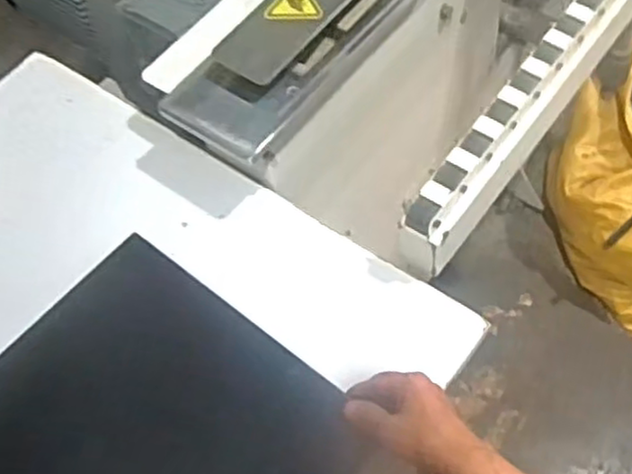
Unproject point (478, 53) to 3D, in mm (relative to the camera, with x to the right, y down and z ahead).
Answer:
(269, -293, 1141)

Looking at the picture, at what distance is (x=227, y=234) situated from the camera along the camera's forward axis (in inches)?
32.90

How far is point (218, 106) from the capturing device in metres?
0.82

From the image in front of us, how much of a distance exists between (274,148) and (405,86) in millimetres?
272

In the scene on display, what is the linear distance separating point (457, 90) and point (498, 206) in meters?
0.77

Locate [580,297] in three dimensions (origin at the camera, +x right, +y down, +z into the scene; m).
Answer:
(0.689, 0.154, 1.706)

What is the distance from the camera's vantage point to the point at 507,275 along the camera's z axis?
1.75 meters

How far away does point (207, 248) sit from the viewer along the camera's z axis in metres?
0.83

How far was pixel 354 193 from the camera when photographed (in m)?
1.02

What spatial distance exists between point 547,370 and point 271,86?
1.10m

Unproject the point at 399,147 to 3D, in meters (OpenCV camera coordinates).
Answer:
(0.133, -0.132, 1.072)

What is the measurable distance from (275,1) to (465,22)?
1.120 feet

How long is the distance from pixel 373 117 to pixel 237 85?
228 millimetres

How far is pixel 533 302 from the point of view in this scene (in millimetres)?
1685

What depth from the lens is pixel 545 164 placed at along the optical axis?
1745 millimetres

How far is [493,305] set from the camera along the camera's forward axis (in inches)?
67.98

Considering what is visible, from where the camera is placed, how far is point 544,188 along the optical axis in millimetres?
1759

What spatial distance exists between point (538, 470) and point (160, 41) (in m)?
1.17
